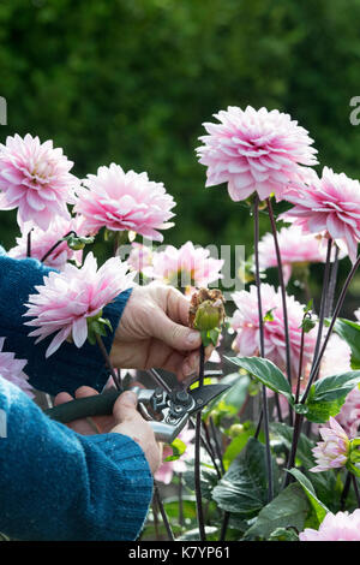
For this image, determine the depth of the pruning shears located at x=149, y=406. Report lengths in m. Round it. Just the number.
1.2
Work out how far the pruning shears located at x=149, y=406 is from the green leaf located at x=246, y=481. Report lengths in m. Round it. Just the number.
0.2
Calculate the distance from pixel x=238, y=172 to the dahlia stem located at x=262, y=349. Report lengths in m. Round it. Just the number.
0.2
